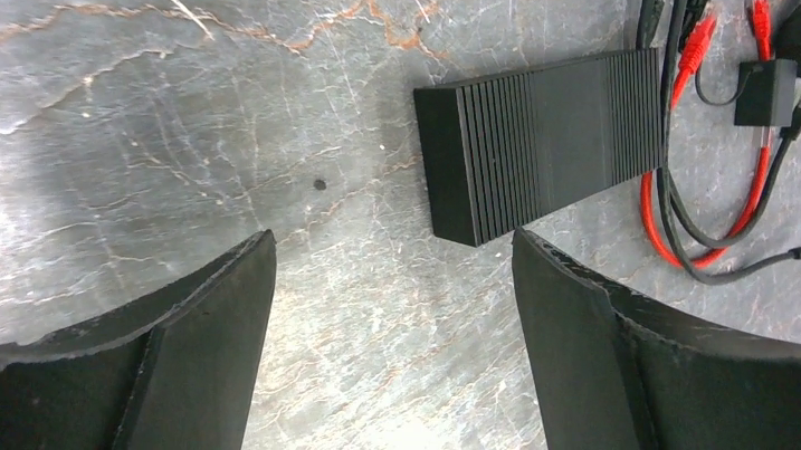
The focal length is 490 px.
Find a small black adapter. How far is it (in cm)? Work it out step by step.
Pixel: (766, 76)
Edges: (763, 126), (768, 61)
Apparent size = √((768 − 763)² + (126 − 61)²) = 65 px
Actual size ≈ 4.6 cm
Distance from the camera = focal length × actual size / apparent size = 490 × 4.6 / 65 = 34.7 cm
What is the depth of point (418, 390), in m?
0.225
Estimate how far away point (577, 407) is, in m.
0.097
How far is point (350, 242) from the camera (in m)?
0.196
